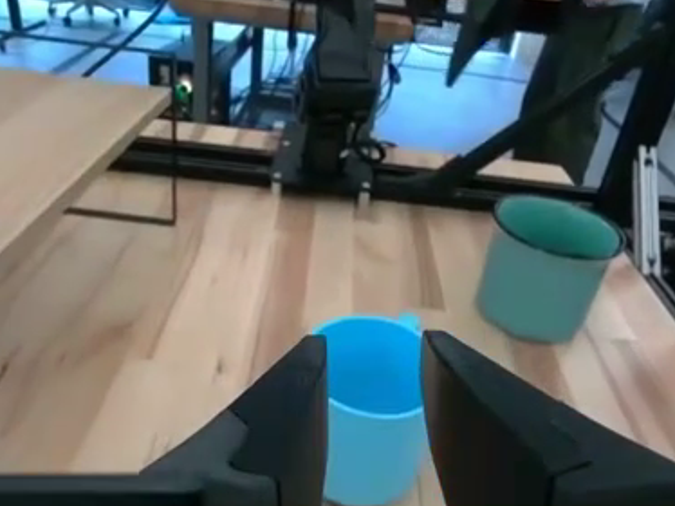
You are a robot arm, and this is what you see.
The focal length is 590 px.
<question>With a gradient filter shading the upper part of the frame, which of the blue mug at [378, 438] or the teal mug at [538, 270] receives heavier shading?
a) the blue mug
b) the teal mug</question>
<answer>b)</answer>
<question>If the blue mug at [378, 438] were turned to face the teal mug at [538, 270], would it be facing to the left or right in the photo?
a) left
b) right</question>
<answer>b)</answer>
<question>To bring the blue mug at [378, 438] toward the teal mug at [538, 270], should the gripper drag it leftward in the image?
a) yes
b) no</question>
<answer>b)</answer>
